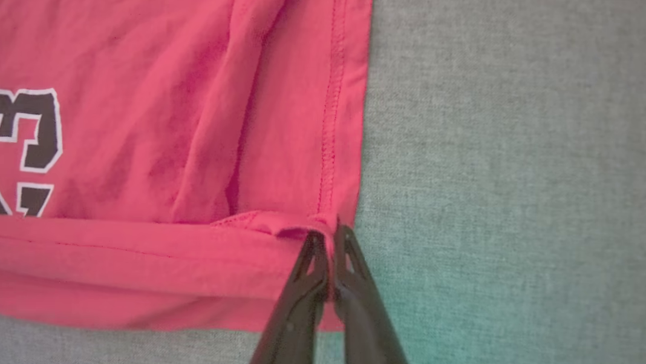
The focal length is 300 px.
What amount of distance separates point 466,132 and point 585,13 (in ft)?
0.243

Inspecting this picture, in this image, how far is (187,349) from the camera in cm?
13.0

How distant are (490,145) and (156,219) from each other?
0.146 meters

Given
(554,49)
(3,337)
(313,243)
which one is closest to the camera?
(313,243)

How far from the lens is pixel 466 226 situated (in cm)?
12.0

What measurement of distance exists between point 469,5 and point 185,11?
0.128 metres

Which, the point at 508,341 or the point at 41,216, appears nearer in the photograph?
the point at 508,341

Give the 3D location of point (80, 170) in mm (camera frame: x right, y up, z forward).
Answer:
(-112, 5, 137)

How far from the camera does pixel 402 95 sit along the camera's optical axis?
0.432 feet

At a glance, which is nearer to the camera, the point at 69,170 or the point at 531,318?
the point at 531,318

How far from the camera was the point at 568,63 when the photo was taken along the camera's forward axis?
0.410ft

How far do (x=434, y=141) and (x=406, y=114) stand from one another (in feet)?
0.054

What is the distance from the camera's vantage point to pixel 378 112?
0.132 metres

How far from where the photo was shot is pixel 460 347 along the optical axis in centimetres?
11.4

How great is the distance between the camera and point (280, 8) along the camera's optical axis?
140 mm

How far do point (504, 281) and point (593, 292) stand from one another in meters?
0.035

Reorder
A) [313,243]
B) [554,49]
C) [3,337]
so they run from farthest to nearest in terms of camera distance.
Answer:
[3,337] > [554,49] > [313,243]

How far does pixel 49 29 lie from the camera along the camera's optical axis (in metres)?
0.156

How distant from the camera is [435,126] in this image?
127 millimetres

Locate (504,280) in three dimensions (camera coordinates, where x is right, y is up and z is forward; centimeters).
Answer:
(7.3, -3.9, 11.5)

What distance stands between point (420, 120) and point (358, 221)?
0.165ft

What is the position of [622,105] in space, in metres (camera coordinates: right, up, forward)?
(0.123, 0.032, 0.119)

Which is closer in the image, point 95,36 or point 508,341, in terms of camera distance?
point 508,341
